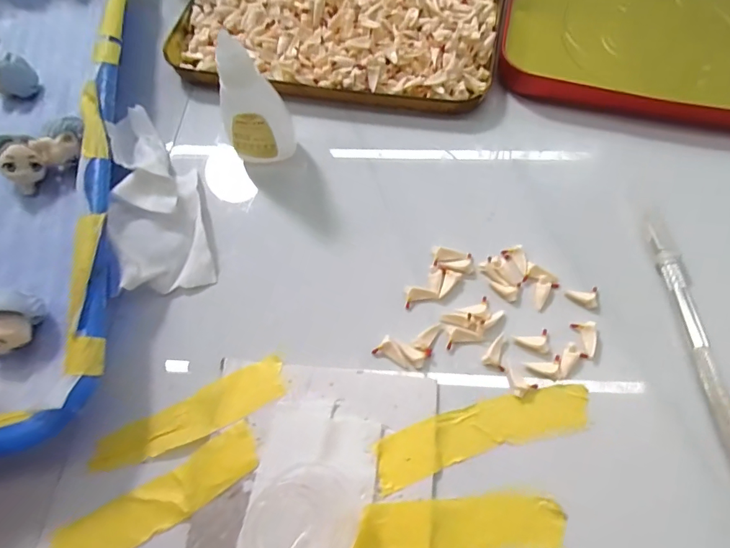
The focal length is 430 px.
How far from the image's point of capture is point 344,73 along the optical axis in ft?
0.814

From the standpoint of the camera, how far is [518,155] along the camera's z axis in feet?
0.780

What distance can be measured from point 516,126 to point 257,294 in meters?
0.173

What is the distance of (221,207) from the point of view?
23.5cm

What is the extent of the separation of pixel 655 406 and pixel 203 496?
18.8 cm

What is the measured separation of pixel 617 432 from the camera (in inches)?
6.80

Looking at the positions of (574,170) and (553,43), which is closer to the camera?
(574,170)

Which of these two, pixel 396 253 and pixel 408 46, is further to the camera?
pixel 408 46

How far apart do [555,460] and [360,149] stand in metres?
0.183

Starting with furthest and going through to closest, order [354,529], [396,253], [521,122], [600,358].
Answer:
[521,122]
[396,253]
[600,358]
[354,529]

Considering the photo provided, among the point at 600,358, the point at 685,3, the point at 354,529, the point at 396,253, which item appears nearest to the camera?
the point at 354,529

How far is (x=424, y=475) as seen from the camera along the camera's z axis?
6.80 inches

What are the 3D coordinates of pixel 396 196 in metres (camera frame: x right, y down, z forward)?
(0.018, -0.042, 0.235)

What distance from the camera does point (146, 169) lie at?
8.64 inches

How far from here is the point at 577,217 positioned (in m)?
0.218

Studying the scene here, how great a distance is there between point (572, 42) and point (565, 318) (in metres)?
0.188

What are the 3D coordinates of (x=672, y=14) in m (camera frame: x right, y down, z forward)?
(0.205, -0.172, 0.275)

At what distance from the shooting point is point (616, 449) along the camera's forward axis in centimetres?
17.0

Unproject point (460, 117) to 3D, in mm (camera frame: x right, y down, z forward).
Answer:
(57, -93, 253)

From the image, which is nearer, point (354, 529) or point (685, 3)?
point (354, 529)

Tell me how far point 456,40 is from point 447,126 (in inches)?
2.03

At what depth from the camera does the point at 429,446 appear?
177 mm

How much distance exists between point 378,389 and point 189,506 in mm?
87
